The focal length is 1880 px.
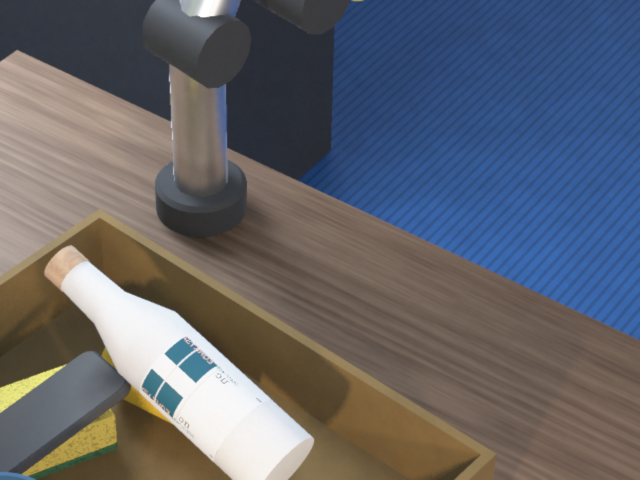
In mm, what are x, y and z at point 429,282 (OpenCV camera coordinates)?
(92, 36, 1579)

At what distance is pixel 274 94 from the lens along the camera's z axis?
2824 millimetres

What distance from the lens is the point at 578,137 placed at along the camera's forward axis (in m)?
3.105

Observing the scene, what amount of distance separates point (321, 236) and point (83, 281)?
30.9cm

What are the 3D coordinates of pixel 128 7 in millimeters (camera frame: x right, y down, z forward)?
(-262, -318, 2580)

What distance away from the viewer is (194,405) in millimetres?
1316

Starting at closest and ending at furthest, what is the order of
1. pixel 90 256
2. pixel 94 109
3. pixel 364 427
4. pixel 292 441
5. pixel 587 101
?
pixel 292 441 → pixel 364 427 → pixel 90 256 → pixel 94 109 → pixel 587 101

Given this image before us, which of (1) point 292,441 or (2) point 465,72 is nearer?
(1) point 292,441

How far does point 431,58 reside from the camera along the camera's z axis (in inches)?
128.41

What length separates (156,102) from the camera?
2.658 metres

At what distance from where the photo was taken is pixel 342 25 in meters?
3.330

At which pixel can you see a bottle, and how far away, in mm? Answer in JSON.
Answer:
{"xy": [185, 376], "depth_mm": 1321}

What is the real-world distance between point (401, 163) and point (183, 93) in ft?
5.026

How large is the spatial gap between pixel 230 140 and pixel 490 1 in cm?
81.6

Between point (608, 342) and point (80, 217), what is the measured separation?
46.5 cm

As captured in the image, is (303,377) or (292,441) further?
(303,377)

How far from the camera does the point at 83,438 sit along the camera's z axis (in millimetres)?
1402

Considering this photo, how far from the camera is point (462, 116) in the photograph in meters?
3.141
